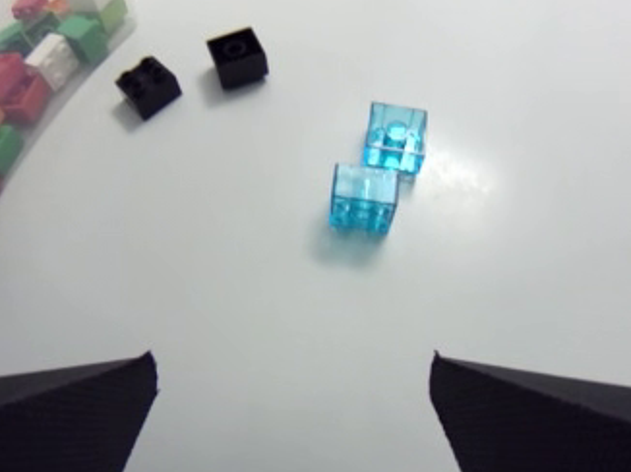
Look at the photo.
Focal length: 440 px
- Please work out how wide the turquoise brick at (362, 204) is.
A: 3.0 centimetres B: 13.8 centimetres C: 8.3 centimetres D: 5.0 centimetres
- A
